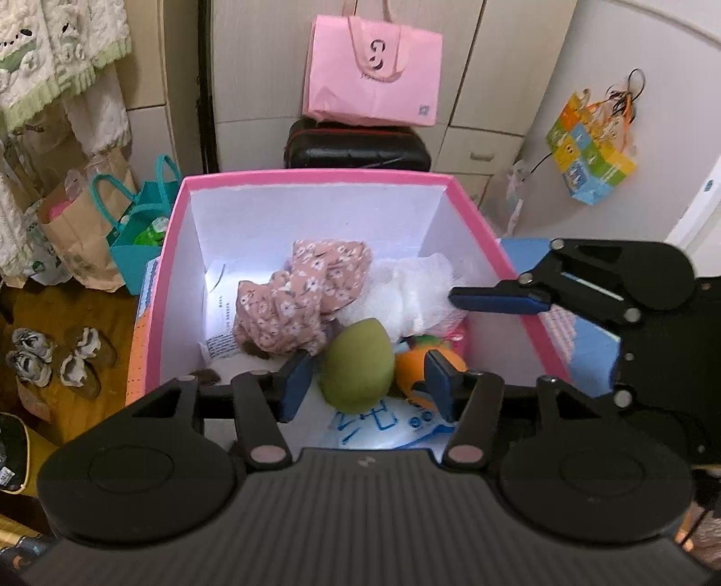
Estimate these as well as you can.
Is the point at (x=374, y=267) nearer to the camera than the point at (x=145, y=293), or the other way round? the point at (x=374, y=267)
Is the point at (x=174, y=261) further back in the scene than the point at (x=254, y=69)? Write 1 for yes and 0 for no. 0
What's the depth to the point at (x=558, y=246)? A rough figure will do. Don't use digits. six inches
